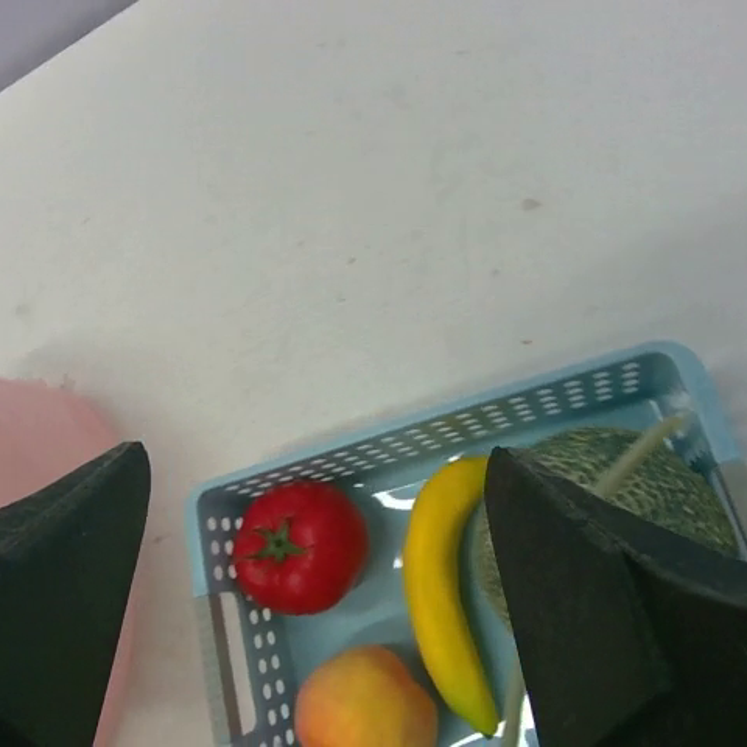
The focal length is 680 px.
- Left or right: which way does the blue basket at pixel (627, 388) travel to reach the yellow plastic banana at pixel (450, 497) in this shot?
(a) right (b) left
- b
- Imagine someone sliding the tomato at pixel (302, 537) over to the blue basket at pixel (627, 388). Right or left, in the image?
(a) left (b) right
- b
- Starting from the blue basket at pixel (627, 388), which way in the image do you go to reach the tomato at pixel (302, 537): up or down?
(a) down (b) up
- a
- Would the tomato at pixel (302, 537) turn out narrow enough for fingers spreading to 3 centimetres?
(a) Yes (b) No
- b
